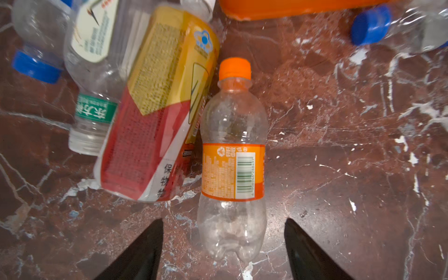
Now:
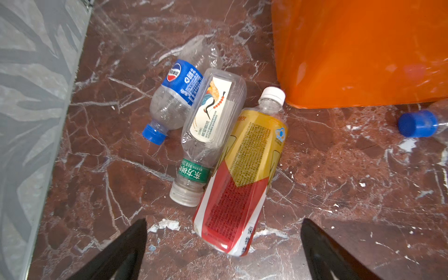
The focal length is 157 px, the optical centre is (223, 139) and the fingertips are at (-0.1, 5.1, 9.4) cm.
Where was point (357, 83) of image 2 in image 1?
out of view
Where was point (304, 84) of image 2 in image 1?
out of view
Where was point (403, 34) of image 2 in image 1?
out of view
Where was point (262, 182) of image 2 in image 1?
[180, 106]
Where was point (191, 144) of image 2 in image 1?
[81, 68]
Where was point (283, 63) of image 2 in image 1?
out of view
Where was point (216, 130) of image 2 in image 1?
[110, 41]
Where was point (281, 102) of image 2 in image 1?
[211, 3]
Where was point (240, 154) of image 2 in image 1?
[145, 70]
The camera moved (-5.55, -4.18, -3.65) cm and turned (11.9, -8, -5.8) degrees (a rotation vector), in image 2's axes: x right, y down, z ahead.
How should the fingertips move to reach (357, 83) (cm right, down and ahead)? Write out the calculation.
In image 1: out of view, so can't triangulate
Depth by eye ≈ 16.7 cm
Right of the camera ≈ 14.4 cm
Down from the camera ≈ -5.6 cm
Offset = (right, down, depth) − fingertips = (14.4, -5.6, 16.7) − (-0.1, 5.1, 9.4) = (14.5, -10.7, 7.3) cm
Between the fingers? no
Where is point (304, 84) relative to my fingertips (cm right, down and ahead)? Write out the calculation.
In image 1: out of view, so can't triangulate
Depth by eye ≈ 17.9 cm
Right of the camera ≈ 9.3 cm
Down from the camera ≈ -5.9 cm
Offset = (right, down, depth) − fingertips = (9.3, -5.9, 17.9) − (-0.1, 5.1, 9.4) = (9.4, -11.0, 8.5) cm
Between the fingers? no
